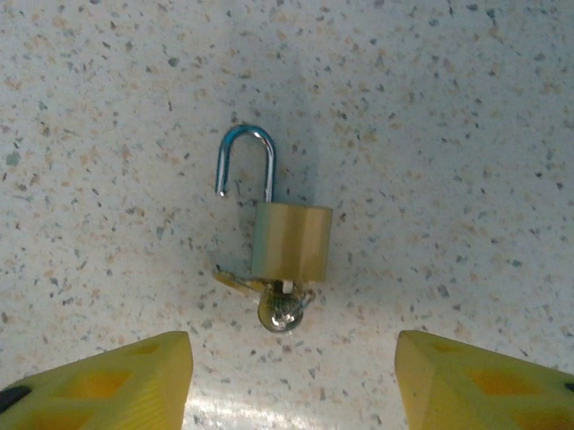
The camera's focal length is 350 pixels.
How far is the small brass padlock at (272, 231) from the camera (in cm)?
11.9
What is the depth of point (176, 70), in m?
0.116
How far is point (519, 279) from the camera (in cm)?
12.4
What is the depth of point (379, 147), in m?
0.120
